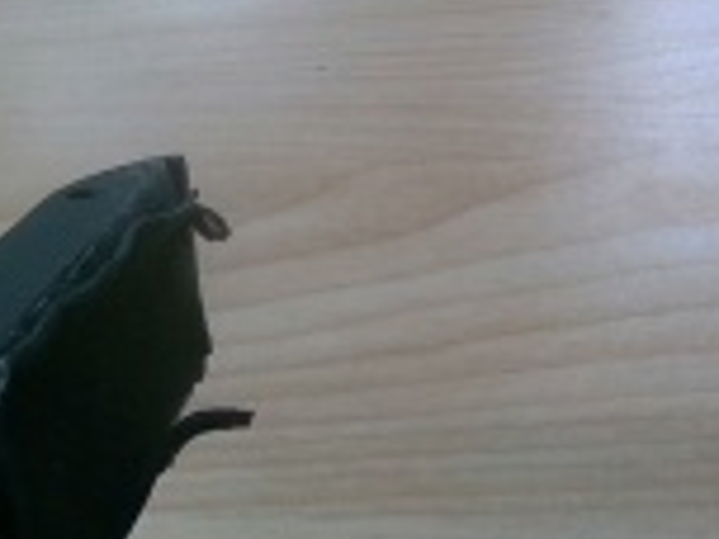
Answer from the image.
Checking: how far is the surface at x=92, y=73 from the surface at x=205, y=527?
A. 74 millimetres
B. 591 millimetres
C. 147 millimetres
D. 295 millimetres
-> C. 147 millimetres
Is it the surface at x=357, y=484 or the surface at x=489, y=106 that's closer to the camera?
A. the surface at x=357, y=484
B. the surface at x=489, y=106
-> A. the surface at x=357, y=484
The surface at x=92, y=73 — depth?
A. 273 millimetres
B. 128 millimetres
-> A. 273 millimetres
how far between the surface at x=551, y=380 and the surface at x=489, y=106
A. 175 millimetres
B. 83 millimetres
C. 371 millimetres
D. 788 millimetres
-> B. 83 millimetres
